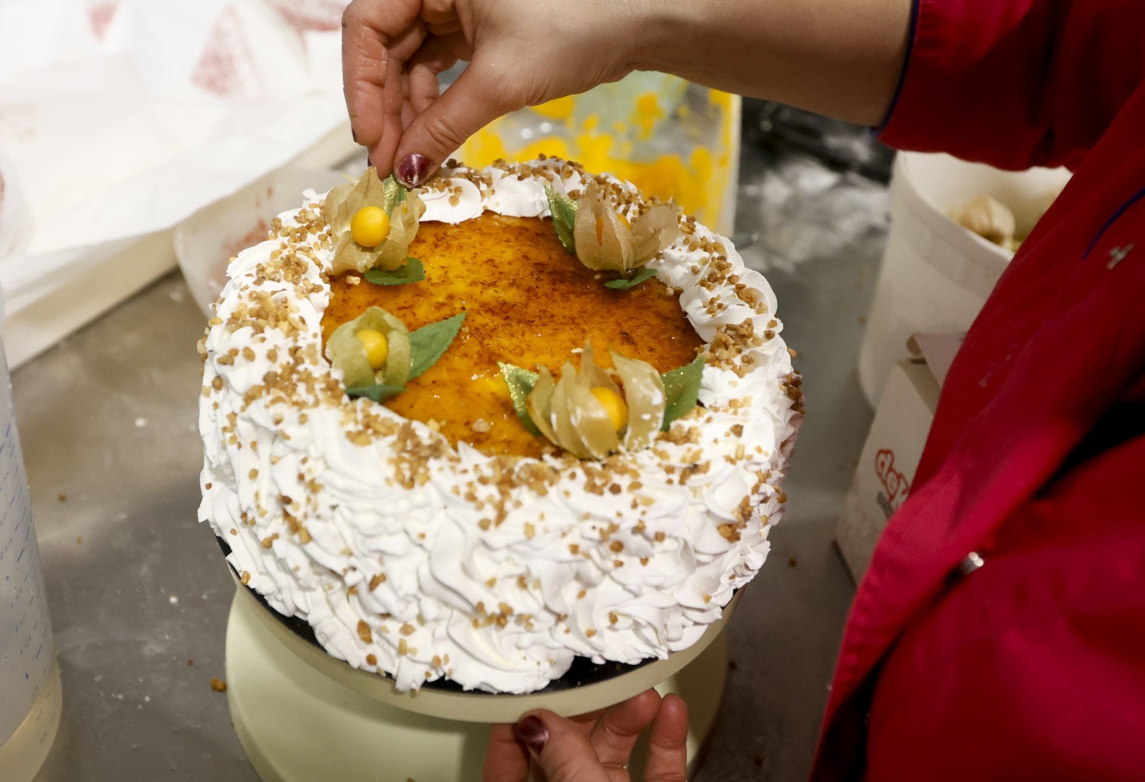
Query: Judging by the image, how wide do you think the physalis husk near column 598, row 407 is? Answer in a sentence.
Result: The physalis husk near column 598, row 407 measures 2.1 inches across.
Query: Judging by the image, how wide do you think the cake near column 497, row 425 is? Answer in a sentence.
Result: The cake near column 497, row 425 measures 9.4 inches across.
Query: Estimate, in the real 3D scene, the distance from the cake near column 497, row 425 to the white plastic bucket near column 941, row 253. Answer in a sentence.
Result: The cake near column 497, row 425 and the white plastic bucket near column 941, row 253 are 13.1 inches apart.
